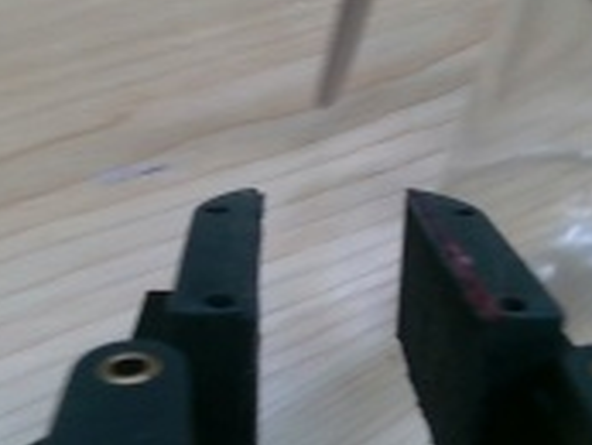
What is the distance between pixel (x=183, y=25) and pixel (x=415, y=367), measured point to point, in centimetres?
15.2 cm
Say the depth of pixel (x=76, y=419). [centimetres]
6.3 cm
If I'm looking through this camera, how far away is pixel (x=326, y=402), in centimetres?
14.3 cm
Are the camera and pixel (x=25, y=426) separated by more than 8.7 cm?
yes
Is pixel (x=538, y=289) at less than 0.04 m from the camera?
no
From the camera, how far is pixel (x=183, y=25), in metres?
0.219 m
